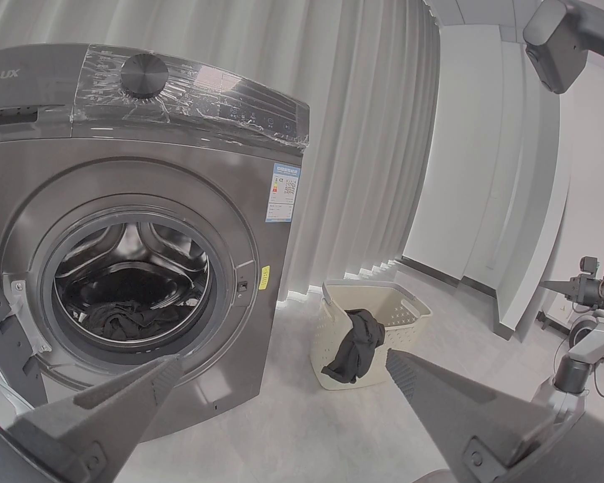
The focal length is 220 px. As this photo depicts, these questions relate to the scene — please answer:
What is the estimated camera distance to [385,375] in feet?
2.455

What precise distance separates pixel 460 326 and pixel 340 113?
1577 mm

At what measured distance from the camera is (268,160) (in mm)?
357

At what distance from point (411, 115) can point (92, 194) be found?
206.0 centimetres

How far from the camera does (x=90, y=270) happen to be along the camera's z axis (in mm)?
410

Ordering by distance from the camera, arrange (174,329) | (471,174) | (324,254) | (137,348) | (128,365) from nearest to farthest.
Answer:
(128,365), (137,348), (174,329), (324,254), (471,174)

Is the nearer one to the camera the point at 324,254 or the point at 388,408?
the point at 388,408

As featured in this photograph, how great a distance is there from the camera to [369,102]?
3.743 feet

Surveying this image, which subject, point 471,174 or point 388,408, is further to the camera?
point 471,174

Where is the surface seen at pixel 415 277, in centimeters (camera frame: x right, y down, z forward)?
(116.1, 36.2, 209.5)

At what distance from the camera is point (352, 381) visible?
588 millimetres

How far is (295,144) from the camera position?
1.222 ft

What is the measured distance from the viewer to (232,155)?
1.012ft

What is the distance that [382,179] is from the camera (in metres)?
1.518

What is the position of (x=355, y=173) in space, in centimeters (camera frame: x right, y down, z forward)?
(33.5, -42.1, 130.5)

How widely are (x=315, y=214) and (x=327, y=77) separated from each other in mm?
681

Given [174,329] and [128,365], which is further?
[174,329]

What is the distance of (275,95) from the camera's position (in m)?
0.327

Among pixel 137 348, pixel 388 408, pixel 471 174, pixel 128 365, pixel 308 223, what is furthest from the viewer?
pixel 471 174

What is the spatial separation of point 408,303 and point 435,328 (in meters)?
0.666

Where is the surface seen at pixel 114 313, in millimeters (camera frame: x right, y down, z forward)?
(-407, 157, 358)

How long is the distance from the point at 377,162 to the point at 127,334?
1.573 metres

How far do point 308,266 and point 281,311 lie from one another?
0.300 meters
